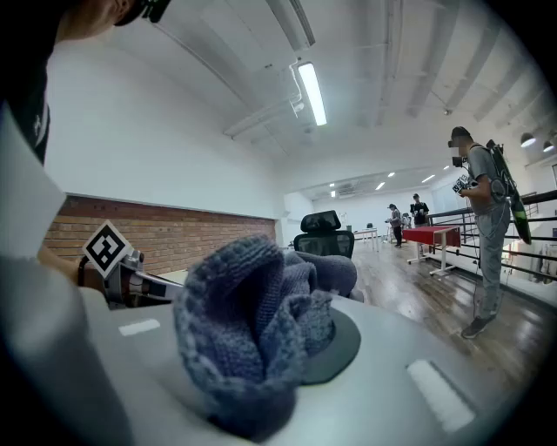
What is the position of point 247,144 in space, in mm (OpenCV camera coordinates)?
(-691, -1581, 2453)

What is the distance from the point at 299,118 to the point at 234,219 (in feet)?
7.34

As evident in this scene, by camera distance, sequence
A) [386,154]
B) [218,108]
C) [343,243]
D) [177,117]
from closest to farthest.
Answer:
[343,243] → [177,117] → [218,108] → [386,154]

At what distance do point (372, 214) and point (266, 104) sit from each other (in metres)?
5.11

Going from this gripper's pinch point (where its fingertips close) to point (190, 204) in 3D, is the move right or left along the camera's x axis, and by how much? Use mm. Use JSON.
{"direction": "left", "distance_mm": 1026}

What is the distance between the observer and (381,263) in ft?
8.48

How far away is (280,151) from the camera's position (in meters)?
3.12

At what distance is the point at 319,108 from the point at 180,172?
2.14m

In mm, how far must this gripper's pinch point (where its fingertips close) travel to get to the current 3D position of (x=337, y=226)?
1013

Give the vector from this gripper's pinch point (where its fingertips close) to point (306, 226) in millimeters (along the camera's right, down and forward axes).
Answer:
(239, -4, 1059)

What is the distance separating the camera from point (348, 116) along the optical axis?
2.23 metres

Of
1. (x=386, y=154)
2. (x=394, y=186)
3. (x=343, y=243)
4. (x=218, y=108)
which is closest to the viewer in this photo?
(x=343, y=243)

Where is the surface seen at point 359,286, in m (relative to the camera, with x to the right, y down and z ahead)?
(1.322, 1.101, 1.879)

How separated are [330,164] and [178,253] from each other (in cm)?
334.7

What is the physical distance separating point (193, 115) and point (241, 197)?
4.749 ft

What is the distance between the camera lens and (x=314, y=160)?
3.07 meters

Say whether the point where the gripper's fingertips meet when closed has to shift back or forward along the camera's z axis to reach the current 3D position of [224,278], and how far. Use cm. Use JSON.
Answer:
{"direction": "back", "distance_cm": 4.4}

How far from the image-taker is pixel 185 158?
1.27 meters

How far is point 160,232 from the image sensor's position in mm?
1054

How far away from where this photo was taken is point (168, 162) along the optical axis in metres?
1.08

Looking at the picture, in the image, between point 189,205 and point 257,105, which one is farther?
point 257,105

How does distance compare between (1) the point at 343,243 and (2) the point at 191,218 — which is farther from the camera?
(2) the point at 191,218

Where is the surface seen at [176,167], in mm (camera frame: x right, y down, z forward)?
(-1158, -585, 1169)

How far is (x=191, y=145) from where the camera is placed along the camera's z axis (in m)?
1.34

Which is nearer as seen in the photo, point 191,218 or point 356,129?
point 191,218

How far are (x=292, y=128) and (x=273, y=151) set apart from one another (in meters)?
0.84

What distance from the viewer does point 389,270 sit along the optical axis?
2121 mm
